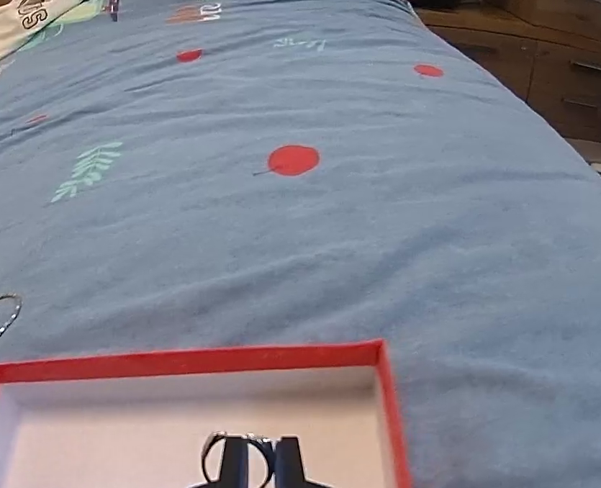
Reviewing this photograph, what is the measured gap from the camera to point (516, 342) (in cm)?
21.5

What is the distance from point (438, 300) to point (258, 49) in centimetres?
52.9

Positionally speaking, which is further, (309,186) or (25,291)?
(309,186)

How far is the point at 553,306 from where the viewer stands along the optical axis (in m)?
0.234

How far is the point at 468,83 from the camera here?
539 mm

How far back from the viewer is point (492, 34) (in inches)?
48.60

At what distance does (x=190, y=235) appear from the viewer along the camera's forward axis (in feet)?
0.997

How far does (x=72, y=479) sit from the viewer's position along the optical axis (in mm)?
171

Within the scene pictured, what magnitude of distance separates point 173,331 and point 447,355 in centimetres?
15.1

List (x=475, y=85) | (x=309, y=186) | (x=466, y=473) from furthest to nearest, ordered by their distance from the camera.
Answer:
1. (x=475, y=85)
2. (x=309, y=186)
3. (x=466, y=473)

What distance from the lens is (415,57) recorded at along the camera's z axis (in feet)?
1.991

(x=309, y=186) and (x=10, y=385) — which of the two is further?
(x=309, y=186)

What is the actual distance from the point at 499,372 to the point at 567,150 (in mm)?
344

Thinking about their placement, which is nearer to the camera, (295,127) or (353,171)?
(353,171)

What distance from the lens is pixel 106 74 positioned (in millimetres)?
637

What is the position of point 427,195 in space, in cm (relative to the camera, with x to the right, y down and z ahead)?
(9.5, -3.9, 32.3)

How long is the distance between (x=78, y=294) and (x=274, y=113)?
277mm

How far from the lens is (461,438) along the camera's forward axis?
0.176 metres

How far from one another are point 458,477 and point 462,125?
0.358 metres

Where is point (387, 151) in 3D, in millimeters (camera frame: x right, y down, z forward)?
(76, -83, 378)

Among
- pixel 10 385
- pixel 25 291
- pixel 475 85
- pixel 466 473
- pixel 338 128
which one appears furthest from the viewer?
pixel 475 85

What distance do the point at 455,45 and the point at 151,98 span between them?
3.665ft

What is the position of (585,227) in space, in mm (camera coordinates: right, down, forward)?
(226, -25, 300)
